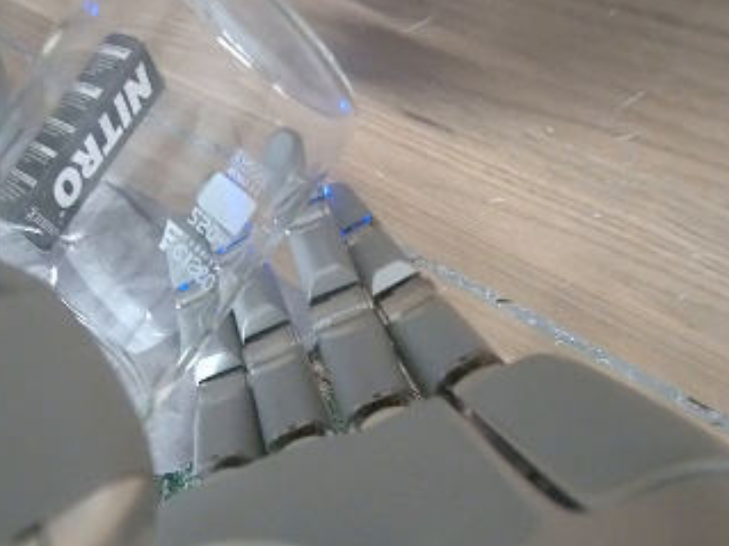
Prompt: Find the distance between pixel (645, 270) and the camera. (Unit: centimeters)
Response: 22.9 centimeters

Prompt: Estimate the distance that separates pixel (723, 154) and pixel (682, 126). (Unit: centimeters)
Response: 1.3 centimeters

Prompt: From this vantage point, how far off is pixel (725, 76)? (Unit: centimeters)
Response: 14.7 centimeters

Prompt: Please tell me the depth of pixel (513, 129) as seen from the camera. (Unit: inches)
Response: 7.9 inches

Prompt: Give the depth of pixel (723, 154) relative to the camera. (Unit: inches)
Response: 6.5 inches

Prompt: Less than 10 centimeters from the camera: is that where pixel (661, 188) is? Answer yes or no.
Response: no

